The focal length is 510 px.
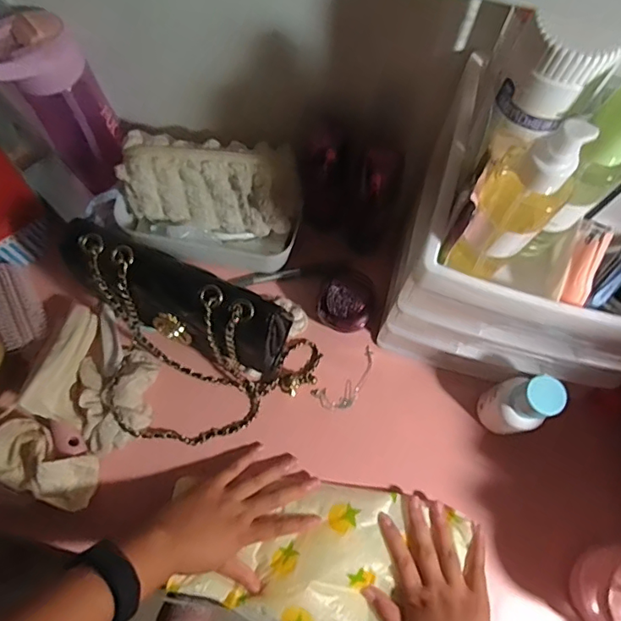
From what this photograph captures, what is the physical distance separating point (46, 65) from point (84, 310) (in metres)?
0.243

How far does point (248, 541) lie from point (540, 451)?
31.1cm

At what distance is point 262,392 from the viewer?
0.557 meters

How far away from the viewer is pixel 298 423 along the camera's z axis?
55.6 cm

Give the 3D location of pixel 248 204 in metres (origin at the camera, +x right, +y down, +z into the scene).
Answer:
(-0.064, -0.110, 0.531)

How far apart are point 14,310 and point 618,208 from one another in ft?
1.838

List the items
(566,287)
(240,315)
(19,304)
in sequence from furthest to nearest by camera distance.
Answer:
1. (19,304)
2. (240,315)
3. (566,287)

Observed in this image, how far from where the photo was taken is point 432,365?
57.1cm

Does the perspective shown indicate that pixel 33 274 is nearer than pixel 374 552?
No

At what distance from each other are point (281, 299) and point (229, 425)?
149 mm

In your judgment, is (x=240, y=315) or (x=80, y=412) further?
(x=80, y=412)

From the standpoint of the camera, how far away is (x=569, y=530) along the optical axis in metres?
0.515

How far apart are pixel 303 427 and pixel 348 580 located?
153 mm

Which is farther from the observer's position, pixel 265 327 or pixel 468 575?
pixel 468 575

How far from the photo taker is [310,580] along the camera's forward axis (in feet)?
1.570

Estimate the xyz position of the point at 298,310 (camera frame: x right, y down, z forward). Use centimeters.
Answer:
(-1.4, 0.0, 58.4)

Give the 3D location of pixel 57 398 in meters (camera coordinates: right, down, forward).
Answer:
(-0.252, 0.087, 0.512)

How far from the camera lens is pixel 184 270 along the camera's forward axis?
0.438m

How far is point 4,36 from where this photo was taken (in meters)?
0.431

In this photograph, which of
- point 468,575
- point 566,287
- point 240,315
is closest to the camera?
point 566,287

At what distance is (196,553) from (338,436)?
0.183 metres

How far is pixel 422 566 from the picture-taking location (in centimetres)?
48.6

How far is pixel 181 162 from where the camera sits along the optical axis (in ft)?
1.678
